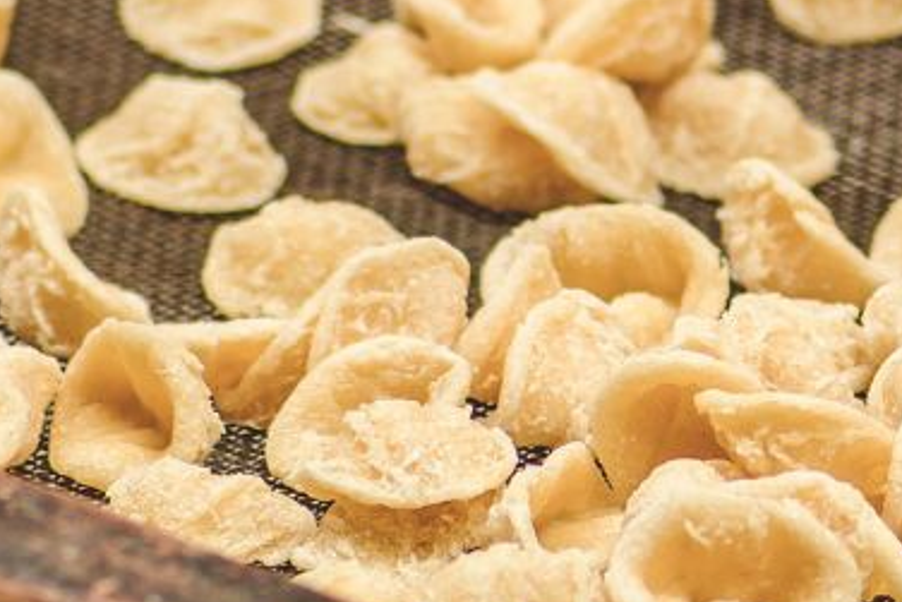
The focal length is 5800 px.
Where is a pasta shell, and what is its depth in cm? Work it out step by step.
Location: (732, 574)
Edges: (615, 548), (862, 600)
Span in pixels = sqrt((862 - 615)^2 + (600 - 548)^2) = 252 px
Actual span: about 2.1 cm
Depth = focal length * actual span / span in pixels = 5800 * 2.1 / 252 = 48.3 cm
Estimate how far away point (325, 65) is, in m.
0.551
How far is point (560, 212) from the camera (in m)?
0.524
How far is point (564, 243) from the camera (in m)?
0.518
